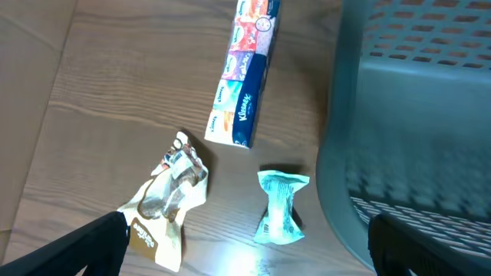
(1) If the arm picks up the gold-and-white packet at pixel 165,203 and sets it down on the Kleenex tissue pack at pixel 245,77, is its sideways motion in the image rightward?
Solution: Yes
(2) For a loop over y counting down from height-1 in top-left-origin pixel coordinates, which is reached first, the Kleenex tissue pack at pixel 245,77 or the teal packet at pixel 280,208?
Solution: The teal packet
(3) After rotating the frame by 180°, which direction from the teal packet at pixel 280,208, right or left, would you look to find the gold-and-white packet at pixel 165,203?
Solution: Right
